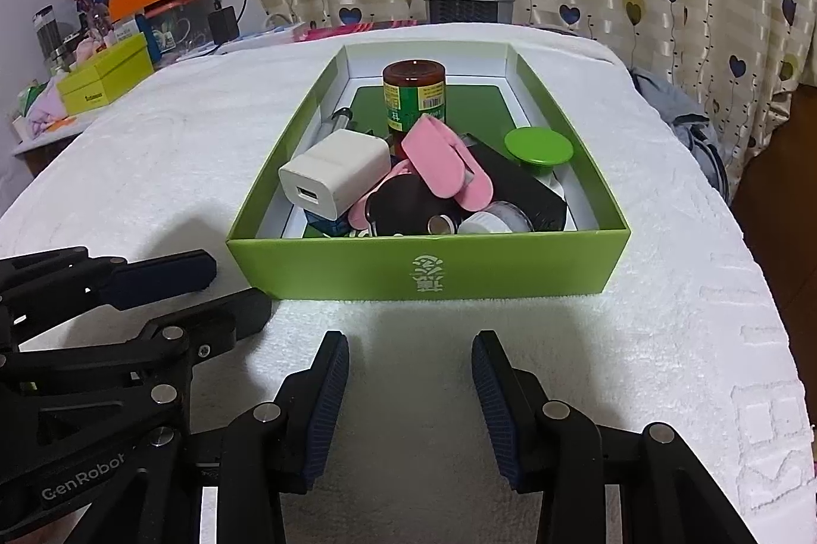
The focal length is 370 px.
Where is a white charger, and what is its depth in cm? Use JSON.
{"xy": [335, 175], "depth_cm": 14.0}
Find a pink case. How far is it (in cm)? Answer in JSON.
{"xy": [439, 160], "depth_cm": 14.2}
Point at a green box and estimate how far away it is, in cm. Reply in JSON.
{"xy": [427, 267], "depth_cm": 12.5}
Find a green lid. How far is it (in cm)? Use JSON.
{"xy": [539, 146], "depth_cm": 15.6}
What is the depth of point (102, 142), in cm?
31.3
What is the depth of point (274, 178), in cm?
16.0
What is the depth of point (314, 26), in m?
0.720
